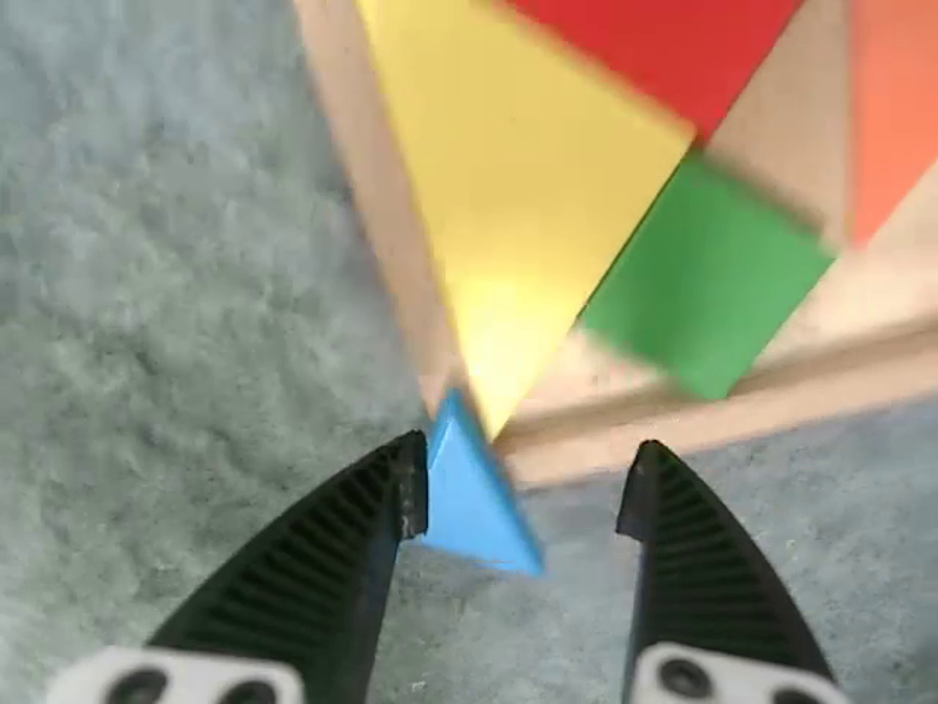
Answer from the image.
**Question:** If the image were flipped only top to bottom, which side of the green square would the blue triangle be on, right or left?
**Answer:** Left.

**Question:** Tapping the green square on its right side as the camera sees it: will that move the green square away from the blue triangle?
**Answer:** No.

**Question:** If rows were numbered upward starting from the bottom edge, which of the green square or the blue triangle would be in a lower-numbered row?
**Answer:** The blue triangle.

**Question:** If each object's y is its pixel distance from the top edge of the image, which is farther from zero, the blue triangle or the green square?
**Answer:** The blue triangle.

